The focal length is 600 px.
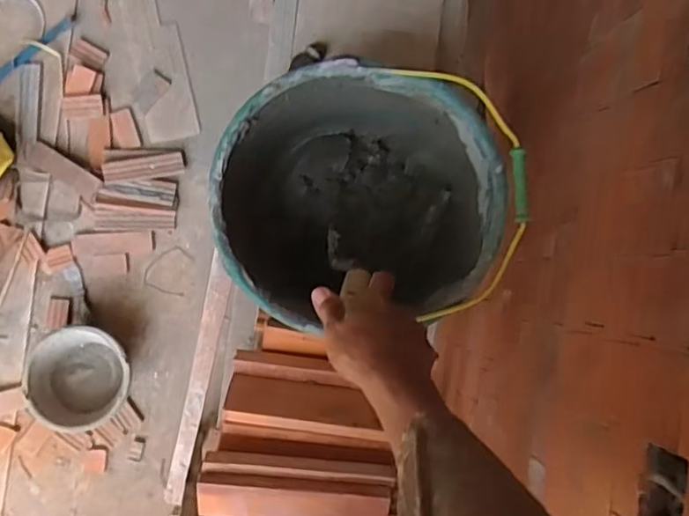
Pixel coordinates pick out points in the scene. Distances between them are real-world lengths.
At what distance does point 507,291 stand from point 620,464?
1.649 feet

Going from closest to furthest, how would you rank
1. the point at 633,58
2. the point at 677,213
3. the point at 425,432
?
the point at 425,432 → the point at 677,213 → the point at 633,58

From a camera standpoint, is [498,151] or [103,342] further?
[103,342]

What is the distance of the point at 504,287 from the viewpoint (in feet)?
4.127

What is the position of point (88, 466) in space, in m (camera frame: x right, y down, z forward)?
(-0.753, 0.613, 1.755)

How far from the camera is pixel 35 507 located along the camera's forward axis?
5.771ft

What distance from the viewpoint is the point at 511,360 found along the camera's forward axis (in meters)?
1.175

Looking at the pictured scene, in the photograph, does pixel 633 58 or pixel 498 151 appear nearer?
pixel 498 151

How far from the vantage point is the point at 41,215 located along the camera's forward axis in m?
1.730

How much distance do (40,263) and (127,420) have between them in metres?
0.523

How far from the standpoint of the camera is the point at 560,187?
1056 millimetres

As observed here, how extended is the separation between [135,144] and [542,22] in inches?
45.84

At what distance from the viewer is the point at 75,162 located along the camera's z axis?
1.735 meters

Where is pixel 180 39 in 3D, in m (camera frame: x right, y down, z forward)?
(-0.486, -0.648, 1.764)

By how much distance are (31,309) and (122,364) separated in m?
0.328

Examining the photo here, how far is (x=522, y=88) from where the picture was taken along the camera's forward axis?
1.286m

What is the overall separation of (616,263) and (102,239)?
141.2cm

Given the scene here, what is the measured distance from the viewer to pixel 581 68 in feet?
3.369

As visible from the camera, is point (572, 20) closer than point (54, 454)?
Yes

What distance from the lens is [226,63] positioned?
176.1 centimetres

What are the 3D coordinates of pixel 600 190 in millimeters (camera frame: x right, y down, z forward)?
(392, -103, 914)

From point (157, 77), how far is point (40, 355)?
84.5 centimetres

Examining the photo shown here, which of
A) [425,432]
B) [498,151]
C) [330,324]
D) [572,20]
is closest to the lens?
[425,432]
